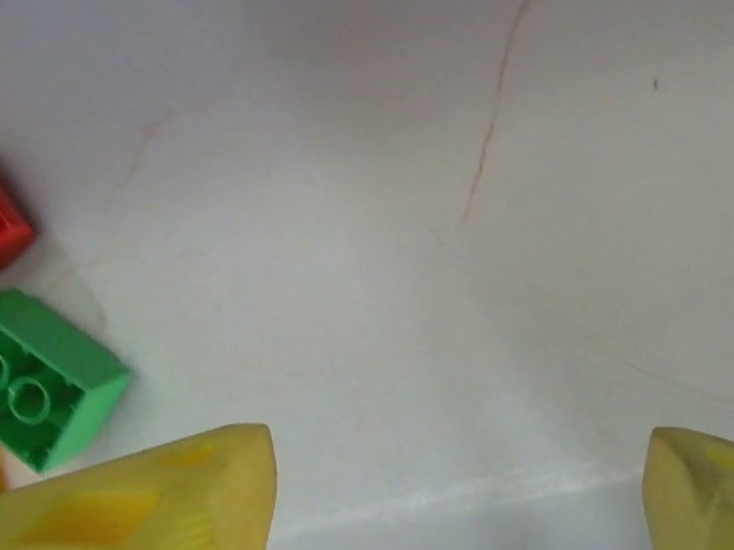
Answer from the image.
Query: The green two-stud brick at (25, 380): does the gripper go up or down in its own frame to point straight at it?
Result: down
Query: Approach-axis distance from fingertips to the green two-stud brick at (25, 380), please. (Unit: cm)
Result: ~7.8 centimetres
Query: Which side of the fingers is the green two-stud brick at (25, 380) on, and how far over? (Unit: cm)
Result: left 12.7 centimetres
